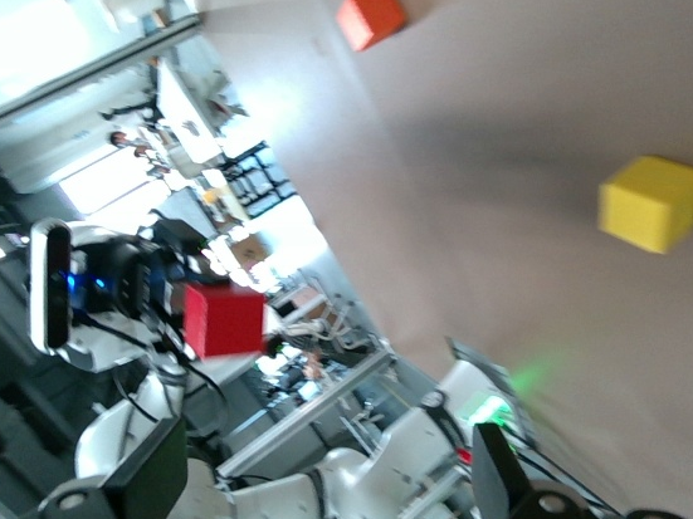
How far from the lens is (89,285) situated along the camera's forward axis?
0.434 meters

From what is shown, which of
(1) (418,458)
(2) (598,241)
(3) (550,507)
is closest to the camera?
(3) (550,507)

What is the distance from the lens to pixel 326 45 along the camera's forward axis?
748 millimetres

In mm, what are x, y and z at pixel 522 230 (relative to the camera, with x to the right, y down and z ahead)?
(212, -35, 577)

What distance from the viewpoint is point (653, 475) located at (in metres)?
0.632

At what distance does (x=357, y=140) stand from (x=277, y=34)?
255 millimetres

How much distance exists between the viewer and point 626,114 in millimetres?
366

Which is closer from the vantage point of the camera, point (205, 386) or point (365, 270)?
point (205, 386)

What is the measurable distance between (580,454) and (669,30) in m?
0.704

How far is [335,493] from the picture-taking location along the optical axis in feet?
2.895

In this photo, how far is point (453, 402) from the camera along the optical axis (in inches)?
37.15

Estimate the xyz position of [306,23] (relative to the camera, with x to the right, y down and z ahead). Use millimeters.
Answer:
(-63, -373, 764)

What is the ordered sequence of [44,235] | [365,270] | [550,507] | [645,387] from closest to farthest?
[550,507] < [44,235] < [645,387] < [365,270]

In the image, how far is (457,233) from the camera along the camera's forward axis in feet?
2.393

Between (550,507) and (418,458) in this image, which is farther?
(418,458)

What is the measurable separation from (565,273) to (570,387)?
0.233m

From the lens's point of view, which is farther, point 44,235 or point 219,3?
point 219,3

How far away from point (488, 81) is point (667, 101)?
0.184 metres

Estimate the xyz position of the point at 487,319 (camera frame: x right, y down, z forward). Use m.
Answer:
(0.237, 0.102, 0.810)

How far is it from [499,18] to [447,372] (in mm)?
926

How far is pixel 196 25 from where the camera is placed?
129.5cm

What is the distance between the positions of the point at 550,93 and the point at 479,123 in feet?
0.382

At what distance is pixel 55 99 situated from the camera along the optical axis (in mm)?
1255
